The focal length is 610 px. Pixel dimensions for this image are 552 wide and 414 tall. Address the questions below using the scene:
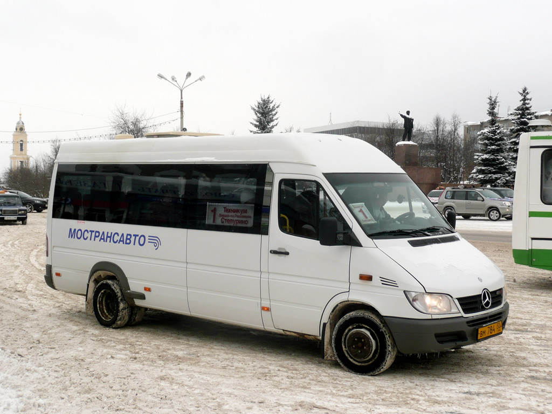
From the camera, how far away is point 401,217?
21.4ft

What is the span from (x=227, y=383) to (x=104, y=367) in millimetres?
1426

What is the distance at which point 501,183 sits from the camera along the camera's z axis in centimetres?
4825

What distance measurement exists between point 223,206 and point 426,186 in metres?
36.8

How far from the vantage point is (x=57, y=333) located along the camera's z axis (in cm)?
799

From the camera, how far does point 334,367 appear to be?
639 centimetres

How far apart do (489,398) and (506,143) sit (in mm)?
46861

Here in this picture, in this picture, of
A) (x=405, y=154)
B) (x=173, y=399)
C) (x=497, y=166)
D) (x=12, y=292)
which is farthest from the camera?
(x=497, y=166)

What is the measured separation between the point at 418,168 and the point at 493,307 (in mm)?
35958

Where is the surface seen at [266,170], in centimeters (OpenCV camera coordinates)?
(-11, -41, 693)

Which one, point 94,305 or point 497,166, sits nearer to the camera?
point 94,305

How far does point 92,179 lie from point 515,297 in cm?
719

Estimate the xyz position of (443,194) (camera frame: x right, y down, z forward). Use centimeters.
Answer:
(883, -64, 3222)

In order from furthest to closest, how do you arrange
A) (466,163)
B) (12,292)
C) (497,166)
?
(466,163) → (497,166) → (12,292)

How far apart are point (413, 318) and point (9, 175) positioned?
253 ft

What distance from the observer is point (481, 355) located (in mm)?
6816

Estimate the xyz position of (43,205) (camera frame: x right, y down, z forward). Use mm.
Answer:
(-16115, -131, 42438)

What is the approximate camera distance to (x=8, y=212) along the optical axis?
1175 inches

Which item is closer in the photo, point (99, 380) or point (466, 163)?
point (99, 380)

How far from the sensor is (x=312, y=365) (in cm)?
648

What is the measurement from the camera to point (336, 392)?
5.47 metres

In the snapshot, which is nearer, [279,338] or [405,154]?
[279,338]

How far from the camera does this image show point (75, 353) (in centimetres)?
691
